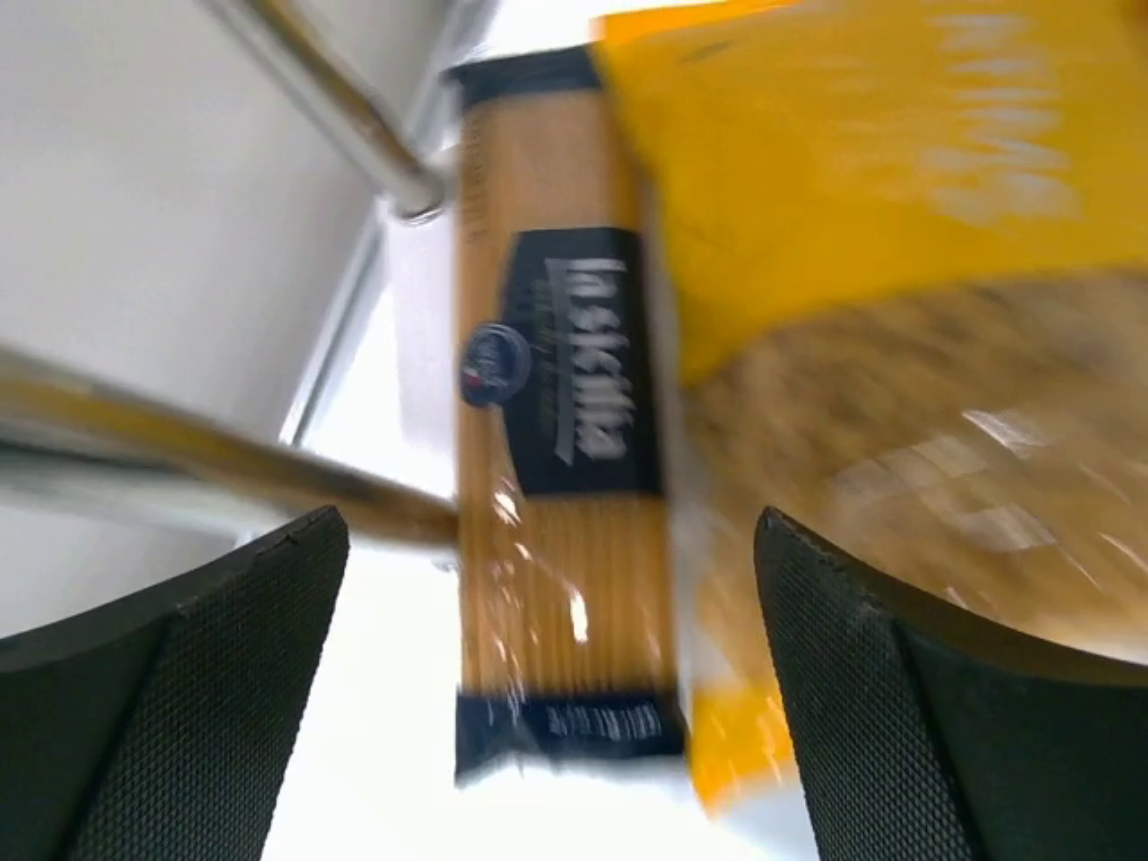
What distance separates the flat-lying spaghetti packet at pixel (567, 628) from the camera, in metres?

0.221

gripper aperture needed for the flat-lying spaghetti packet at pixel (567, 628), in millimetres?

68

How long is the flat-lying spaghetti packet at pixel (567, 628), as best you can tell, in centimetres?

25.8

